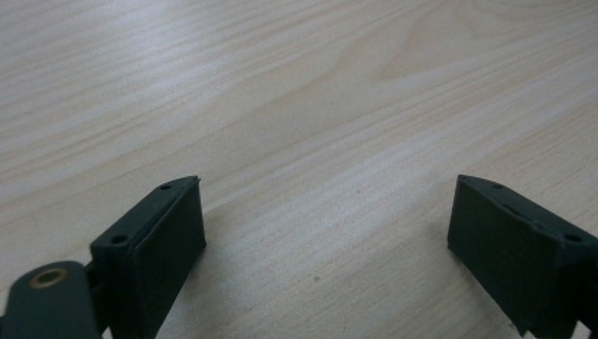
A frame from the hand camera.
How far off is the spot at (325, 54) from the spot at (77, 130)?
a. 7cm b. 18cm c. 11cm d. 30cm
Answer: c
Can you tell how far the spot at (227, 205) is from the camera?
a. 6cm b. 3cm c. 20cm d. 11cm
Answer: d
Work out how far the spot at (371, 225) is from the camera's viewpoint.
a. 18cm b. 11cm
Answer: b
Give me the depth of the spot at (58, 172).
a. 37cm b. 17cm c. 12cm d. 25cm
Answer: c
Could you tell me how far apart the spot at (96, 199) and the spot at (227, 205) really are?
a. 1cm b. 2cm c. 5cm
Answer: c
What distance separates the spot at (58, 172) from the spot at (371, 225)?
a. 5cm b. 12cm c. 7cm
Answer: b
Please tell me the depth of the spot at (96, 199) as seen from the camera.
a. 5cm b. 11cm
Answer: b
